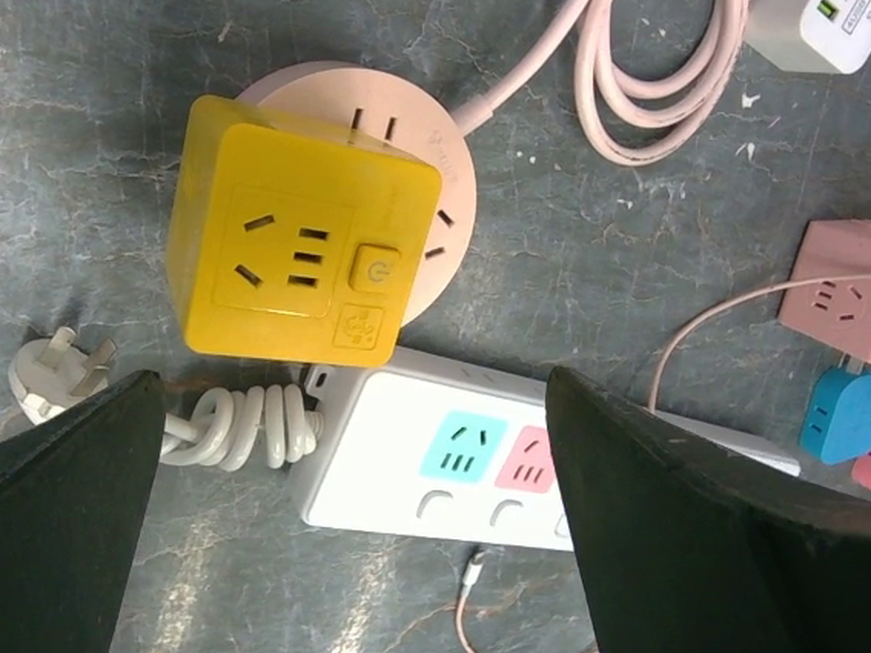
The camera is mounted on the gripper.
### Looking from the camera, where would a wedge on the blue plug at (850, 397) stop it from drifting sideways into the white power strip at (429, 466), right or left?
Left

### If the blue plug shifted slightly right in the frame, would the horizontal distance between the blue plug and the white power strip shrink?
No

